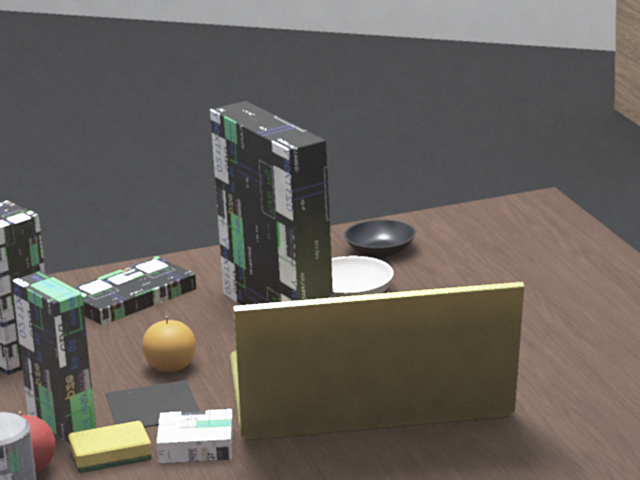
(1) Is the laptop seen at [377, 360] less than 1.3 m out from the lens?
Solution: No
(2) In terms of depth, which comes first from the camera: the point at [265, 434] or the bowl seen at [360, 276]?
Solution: The point at [265, 434]
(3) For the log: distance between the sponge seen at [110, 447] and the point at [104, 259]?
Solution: Roughly 2.4 m
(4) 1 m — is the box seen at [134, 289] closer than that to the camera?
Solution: No
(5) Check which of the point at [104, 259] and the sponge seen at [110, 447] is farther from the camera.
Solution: The point at [104, 259]
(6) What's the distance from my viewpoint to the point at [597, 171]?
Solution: Roughly 5.0 m
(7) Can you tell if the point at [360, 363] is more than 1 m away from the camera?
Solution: Yes
